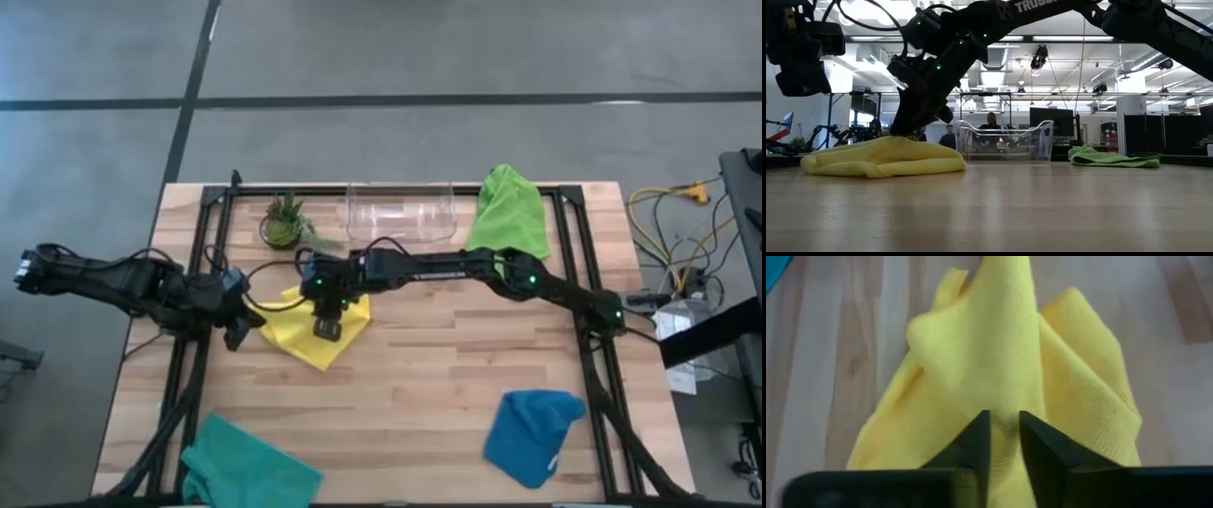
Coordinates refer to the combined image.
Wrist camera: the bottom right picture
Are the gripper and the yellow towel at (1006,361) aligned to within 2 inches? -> Yes
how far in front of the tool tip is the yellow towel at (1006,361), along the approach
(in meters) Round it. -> 0.04 meters along the approach axis.
